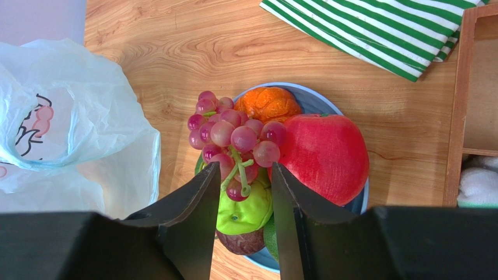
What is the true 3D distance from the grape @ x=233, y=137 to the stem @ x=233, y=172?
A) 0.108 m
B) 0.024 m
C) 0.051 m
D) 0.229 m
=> B
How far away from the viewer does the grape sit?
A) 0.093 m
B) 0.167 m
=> B
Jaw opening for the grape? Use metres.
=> 0.017 m
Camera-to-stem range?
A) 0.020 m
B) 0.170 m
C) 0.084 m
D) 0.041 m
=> B
